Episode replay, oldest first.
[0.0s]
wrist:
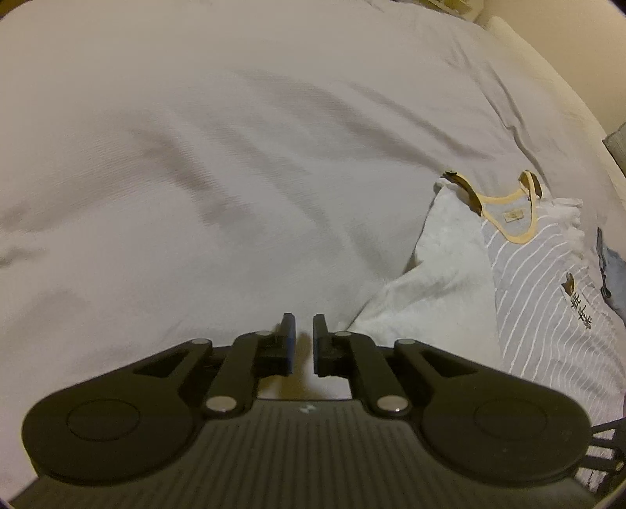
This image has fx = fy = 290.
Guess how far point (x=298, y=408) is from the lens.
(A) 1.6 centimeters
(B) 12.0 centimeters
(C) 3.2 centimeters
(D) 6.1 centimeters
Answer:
D
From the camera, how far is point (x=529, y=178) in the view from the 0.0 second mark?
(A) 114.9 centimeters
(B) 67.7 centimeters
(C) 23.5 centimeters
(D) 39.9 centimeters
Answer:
D
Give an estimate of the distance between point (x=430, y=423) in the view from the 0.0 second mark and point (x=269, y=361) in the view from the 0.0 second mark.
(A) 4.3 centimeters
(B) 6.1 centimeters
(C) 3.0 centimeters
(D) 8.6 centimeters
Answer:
B
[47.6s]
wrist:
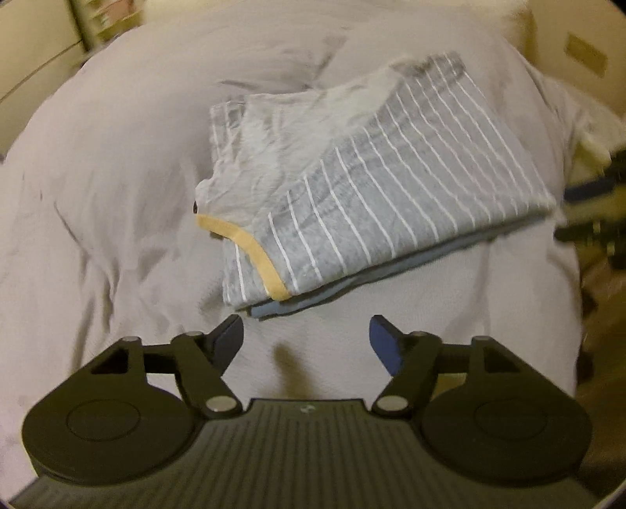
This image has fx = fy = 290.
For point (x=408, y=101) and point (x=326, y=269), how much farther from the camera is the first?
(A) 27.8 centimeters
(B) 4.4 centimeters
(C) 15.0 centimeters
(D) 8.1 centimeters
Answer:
D
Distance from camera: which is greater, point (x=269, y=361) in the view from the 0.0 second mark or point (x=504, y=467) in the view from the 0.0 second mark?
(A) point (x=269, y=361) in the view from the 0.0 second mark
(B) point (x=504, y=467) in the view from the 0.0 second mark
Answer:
A
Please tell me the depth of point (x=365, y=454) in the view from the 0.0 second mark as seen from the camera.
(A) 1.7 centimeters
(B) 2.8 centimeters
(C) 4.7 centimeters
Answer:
C
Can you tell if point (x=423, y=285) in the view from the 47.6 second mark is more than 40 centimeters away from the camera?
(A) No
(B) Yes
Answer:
A
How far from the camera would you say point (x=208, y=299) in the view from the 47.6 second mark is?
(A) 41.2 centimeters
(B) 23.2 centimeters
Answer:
B
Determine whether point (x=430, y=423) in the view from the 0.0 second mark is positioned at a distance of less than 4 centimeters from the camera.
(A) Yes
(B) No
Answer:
B
